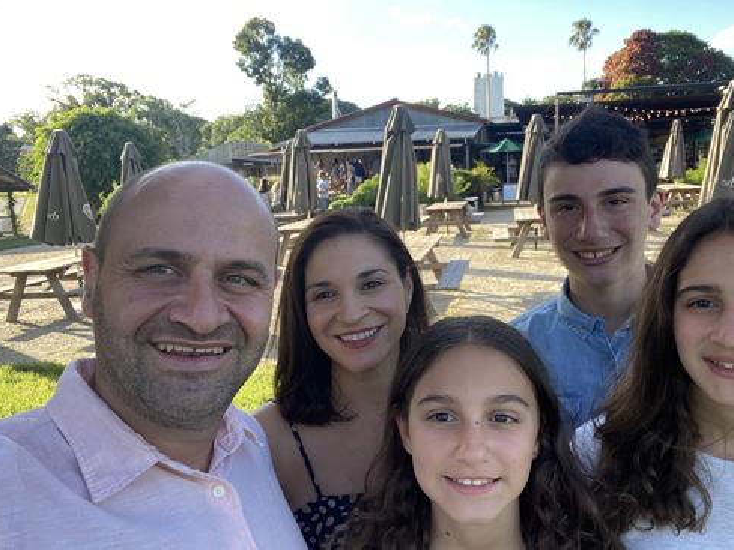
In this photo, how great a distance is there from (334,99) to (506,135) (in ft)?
51.9

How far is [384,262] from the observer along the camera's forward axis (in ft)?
7.26

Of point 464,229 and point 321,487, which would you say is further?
point 464,229

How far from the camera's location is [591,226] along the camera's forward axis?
6.76 feet

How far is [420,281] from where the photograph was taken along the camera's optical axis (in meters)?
2.50

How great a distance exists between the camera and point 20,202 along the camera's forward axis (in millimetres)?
38820

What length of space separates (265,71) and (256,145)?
9.38 metres

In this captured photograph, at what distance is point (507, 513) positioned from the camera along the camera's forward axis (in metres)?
1.68

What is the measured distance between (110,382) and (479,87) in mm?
57528

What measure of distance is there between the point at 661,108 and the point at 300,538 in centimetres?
2870

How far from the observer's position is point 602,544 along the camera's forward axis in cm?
160

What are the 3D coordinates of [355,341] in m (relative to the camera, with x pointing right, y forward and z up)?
(-0.04, 2.13, -0.23)

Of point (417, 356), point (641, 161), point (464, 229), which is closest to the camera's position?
point (417, 356)

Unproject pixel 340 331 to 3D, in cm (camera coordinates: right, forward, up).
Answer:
(-9, 212, -19)

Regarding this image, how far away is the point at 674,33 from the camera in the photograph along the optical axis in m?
52.1

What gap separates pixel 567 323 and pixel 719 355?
0.70 meters

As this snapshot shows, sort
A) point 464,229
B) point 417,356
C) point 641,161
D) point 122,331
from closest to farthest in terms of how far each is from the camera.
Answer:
point 122,331 → point 417,356 → point 641,161 → point 464,229

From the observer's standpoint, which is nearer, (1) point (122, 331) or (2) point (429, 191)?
(1) point (122, 331)

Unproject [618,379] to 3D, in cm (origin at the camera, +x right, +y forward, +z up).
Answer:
(82, 196, -34)

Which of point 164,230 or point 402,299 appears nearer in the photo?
point 164,230

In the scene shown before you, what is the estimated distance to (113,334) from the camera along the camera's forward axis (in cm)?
149

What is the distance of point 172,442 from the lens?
157cm

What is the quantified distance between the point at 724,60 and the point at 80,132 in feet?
165
